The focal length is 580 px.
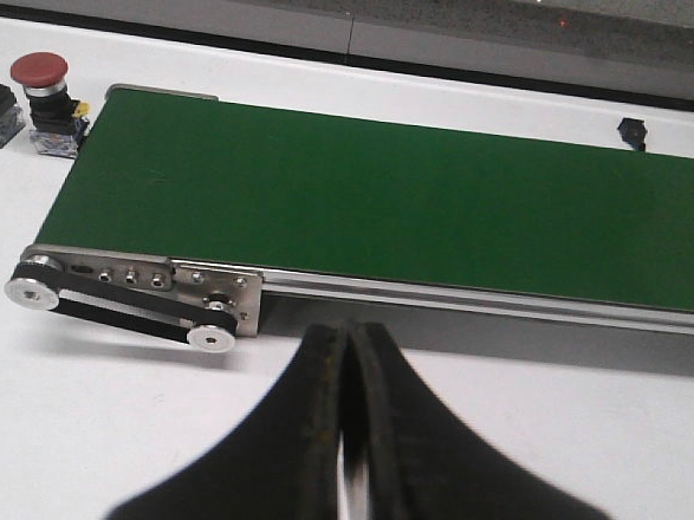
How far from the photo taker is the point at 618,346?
1.383 feet

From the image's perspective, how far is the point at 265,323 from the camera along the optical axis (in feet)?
1.29

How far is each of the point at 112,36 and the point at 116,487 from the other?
1.456 ft

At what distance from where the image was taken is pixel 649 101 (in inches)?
24.55

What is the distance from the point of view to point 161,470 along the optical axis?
1.069 ft

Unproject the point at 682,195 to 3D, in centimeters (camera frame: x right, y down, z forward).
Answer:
(24.4, -4.7, 42.3)

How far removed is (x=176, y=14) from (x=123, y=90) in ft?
0.65

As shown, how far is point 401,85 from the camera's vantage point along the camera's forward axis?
585 mm

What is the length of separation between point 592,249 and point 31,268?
0.33 m

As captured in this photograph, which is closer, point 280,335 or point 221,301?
point 221,301

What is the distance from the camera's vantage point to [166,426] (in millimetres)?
342

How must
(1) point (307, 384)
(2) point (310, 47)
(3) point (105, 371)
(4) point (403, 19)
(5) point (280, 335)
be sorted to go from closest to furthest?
1. (1) point (307, 384)
2. (3) point (105, 371)
3. (5) point (280, 335)
4. (4) point (403, 19)
5. (2) point (310, 47)

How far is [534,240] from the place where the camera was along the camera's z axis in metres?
0.38

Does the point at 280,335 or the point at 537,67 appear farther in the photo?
the point at 537,67

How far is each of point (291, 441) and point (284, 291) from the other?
0.28 metres

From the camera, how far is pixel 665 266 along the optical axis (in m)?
0.38

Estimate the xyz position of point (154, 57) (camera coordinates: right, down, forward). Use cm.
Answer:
(-18.9, -19.8, 56.0)

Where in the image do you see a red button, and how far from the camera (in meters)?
(45,80), 0.406 meters
